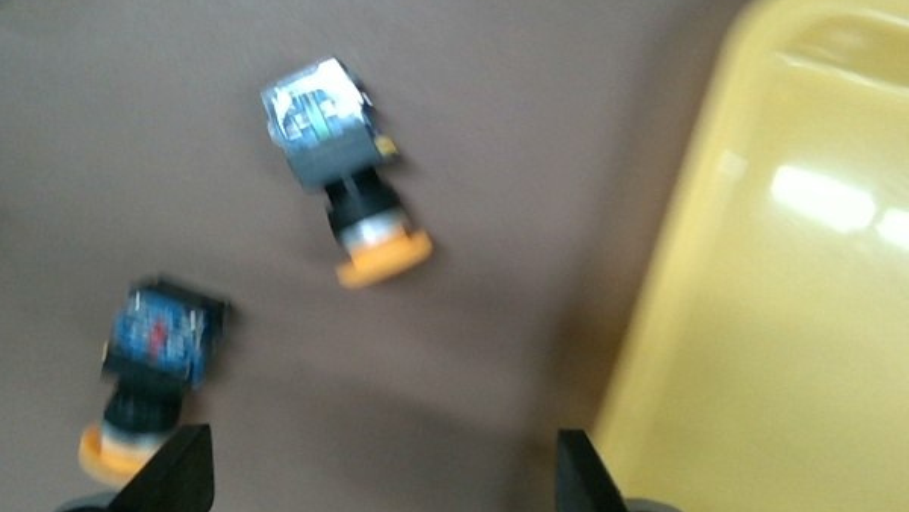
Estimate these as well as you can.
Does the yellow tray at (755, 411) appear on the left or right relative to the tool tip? I'd say right.
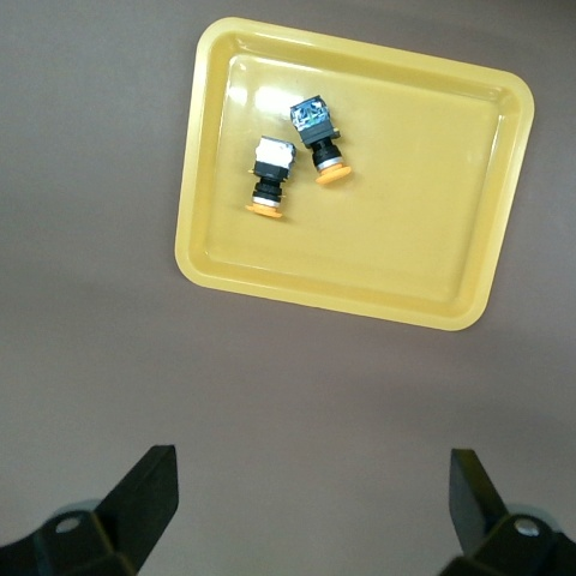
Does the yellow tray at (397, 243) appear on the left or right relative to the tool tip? I'd say right.
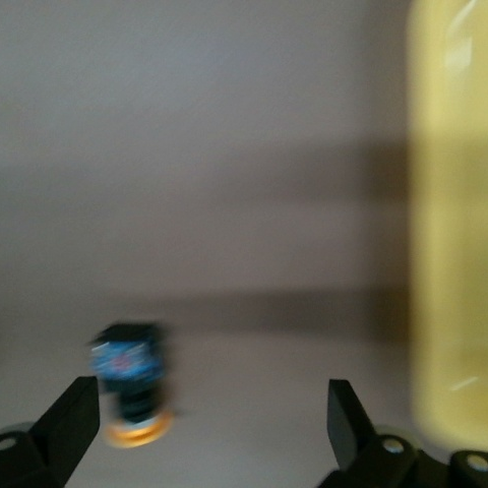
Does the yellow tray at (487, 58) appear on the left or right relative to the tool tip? I'd say right.
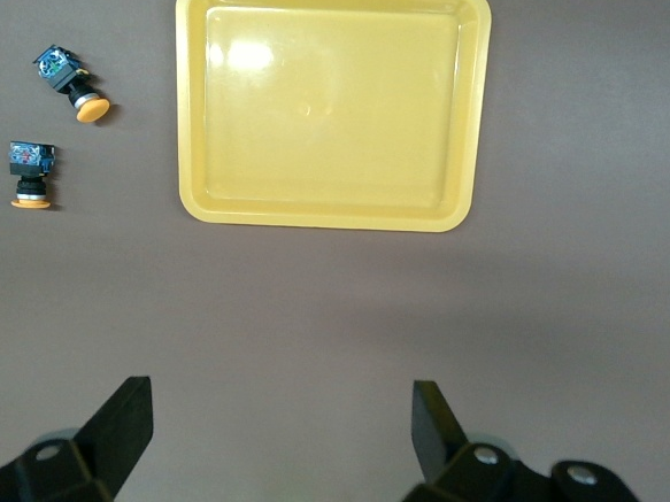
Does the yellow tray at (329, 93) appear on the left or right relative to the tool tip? I'd say right.
